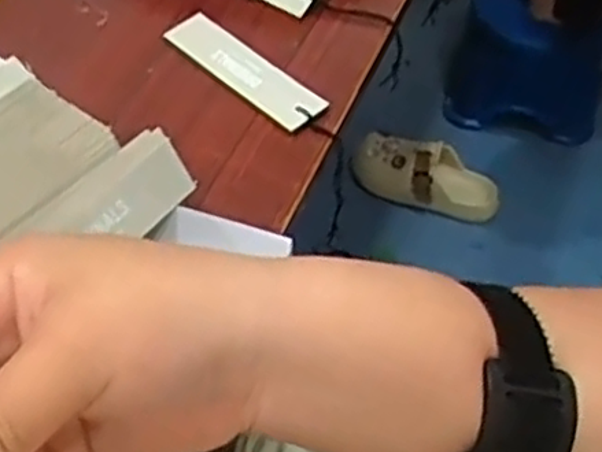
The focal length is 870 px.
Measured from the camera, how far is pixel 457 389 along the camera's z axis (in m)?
0.281

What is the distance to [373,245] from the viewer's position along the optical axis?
142.6 centimetres

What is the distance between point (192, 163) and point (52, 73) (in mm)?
137

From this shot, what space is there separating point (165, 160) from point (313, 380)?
209 millimetres

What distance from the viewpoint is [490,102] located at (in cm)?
153.8

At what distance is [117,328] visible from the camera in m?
0.223

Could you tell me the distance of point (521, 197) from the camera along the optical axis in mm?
1464

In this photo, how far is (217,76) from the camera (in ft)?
1.847

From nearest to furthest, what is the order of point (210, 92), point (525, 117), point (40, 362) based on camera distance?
1. point (40, 362)
2. point (210, 92)
3. point (525, 117)

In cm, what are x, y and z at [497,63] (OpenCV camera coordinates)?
(32.7, -27.2, 145.7)

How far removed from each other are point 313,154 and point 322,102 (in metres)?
0.041

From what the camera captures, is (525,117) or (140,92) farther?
(525,117)

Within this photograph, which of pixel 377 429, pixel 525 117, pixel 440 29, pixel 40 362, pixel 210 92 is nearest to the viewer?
pixel 40 362

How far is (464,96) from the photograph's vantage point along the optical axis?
154.0 centimetres

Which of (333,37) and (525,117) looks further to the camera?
(525,117)

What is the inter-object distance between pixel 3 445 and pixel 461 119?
1.415m

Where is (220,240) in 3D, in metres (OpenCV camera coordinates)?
(-0.042, 0.007, 0.449)

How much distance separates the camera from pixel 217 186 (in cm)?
50.3

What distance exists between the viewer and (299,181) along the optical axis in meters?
0.497

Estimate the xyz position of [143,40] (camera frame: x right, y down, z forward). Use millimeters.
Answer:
(-108, -127, 588)

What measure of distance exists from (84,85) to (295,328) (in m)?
0.366

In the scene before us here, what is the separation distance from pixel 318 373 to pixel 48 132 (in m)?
0.237

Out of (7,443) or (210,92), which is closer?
(7,443)
